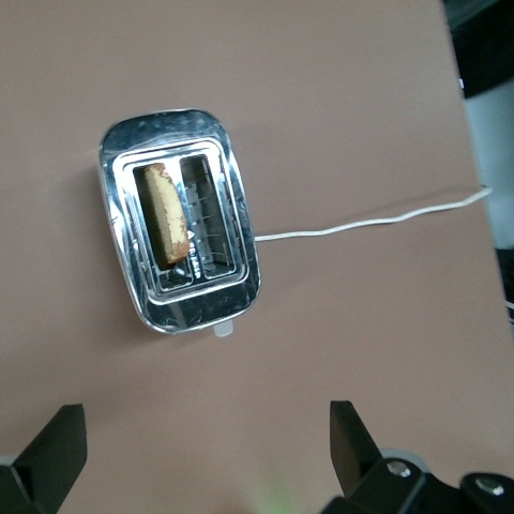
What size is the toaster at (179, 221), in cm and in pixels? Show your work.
Physical size ≈ 24.4 cm
Edges: (154, 113), (204, 327)
Size in pixels = sqrt((204 - 154)^2 + (327 - 113)^2) = 220 px
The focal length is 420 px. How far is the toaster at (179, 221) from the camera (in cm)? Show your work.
Distance = focal length * physical size / size in pixels = 420 * 24.4 / 220 = 46.6 cm
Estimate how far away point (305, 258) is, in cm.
70.1
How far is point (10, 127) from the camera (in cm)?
57.1
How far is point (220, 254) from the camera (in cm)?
52.2
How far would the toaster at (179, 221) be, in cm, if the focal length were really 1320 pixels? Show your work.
Distance = focal length * physical size / size in pixels = 1320 * 24.4 / 220 = 146.4 cm
